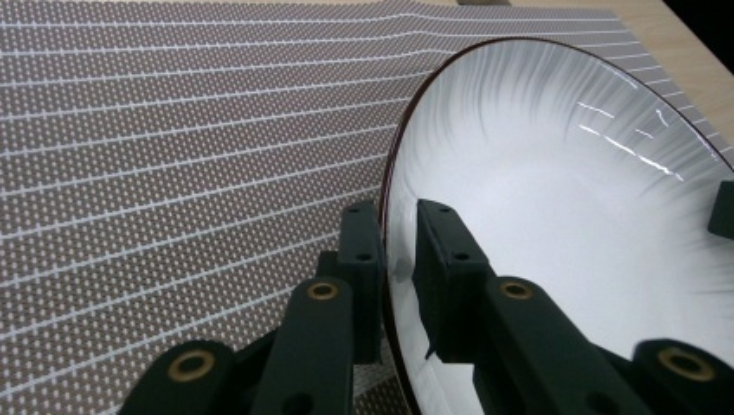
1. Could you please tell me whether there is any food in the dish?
No, it is empty.
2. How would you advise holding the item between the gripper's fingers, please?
Grip the rim gently but firmly, and keep it level.
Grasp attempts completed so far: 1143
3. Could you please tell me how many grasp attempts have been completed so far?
1143 grasp attempts.
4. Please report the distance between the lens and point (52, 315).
about 9.6 centimetres
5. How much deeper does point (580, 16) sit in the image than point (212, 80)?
about 13.8 centimetres
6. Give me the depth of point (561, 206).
about 16.7 centimetres
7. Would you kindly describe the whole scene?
A dark two-fingered gripper is positioned around the rim of a glossy white dish with a brown edge and grey streaks. The dish rests on a woven brownish-grey mat with pale stripes. Part of a light wood-coloured surface can be seen beyond the mat.
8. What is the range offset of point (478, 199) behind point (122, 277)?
about 4.3 centimetres
